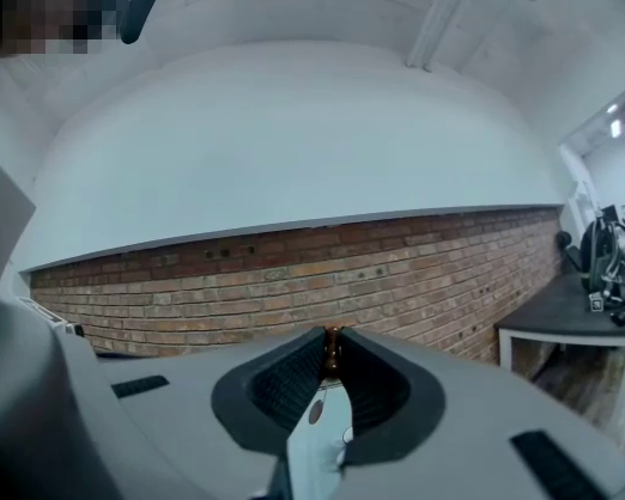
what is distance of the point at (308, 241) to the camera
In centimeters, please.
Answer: approximately 76.5 cm
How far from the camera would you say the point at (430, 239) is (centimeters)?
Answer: approximately 78.4 cm
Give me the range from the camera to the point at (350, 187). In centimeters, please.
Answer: approximately 67.1 cm
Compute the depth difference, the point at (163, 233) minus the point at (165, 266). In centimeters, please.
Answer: approximately -10.9 cm
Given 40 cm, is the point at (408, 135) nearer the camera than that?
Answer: no
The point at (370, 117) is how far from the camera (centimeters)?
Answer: approximately 76.3 cm
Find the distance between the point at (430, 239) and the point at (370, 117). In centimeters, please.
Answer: approximately 70.0 cm
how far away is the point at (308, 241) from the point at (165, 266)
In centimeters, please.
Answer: approximately 67.1 cm
